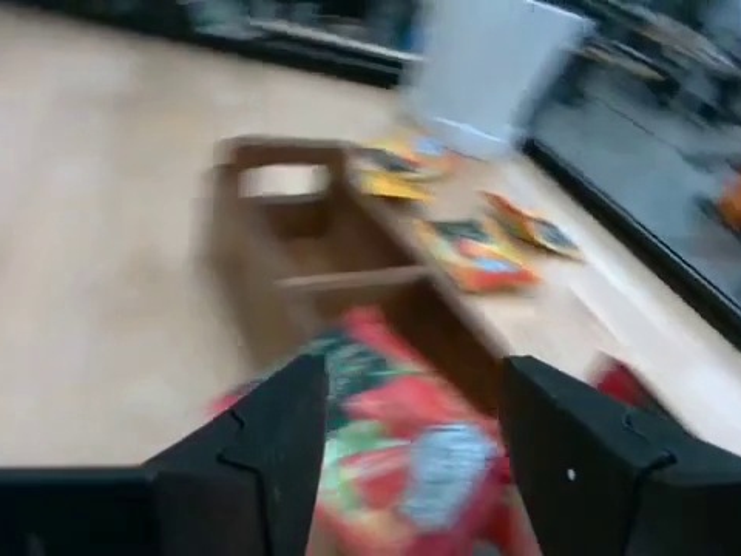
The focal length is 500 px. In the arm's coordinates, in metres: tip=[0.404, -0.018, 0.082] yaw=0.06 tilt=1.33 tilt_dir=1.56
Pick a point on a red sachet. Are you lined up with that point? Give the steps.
Red sachet: pixel (406, 425)
Going straight down, the gripper lands at: (361, 470)
Error right in the image ≈ 0.012 m
Error up in the image ≈ 0.012 m
Image right, in the arm's axes = (cos(yaw), sin(yaw)) = (cos(0.06), sin(0.06)) = (0.998, 0.060)
Image up, in the arm's axes = (-sin(yaw), cos(yaw)) = (-0.060, 0.998)
Move = error right · image right + error up · image up = 0.012 · (0.998, 0.060) + 0.012 · (-0.060, 0.998) = (0.011, 0.013) m
New position = tip + move = (0.404, -0.018) + (0.011, 0.013) = (0.415, -0.005) m
Length of the move = √(0.011² + 0.013²) = 0.017 m
Lined up (within 0.02 m)? 0.017 < 0.02, so yes
